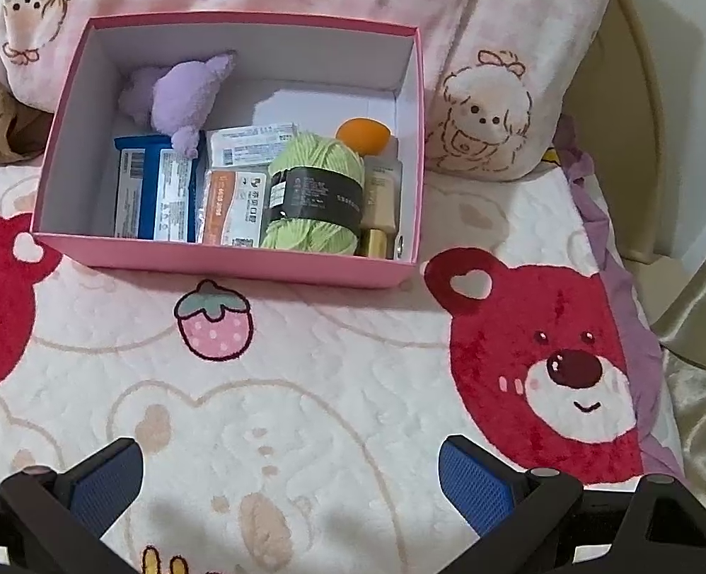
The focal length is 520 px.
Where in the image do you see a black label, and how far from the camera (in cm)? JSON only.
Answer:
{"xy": [314, 188], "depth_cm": 37.6}

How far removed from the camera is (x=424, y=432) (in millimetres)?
360

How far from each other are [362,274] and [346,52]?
19.1cm

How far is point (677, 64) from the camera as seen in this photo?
0.605 meters

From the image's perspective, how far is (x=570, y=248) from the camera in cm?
46.8

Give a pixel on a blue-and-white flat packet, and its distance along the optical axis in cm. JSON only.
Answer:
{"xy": [155, 188], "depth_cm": 41.5}

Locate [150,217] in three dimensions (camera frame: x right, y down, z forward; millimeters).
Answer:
(-165, -59, 410)

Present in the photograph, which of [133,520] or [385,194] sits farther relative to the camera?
[385,194]

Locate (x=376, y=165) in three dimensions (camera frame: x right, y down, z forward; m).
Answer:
(0.020, -0.098, 0.424)

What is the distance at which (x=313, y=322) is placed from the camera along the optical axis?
0.402 meters

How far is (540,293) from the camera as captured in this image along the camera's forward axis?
436 mm

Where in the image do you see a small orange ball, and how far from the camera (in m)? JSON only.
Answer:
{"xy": [363, 134], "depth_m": 0.429}

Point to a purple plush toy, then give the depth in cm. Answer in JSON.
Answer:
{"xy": [183, 98], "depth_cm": 40.7}

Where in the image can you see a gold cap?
(375,243)

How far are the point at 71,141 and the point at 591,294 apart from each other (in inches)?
17.77

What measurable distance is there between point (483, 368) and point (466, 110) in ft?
0.778

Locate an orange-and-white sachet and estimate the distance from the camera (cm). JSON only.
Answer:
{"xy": [235, 210], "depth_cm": 40.6}

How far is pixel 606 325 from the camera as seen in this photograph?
42.3 cm

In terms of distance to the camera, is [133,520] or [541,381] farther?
[541,381]

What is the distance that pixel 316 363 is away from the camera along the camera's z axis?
382 millimetres

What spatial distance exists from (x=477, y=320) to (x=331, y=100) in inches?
9.18

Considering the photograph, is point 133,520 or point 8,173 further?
point 8,173

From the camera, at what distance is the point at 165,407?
0.344 metres
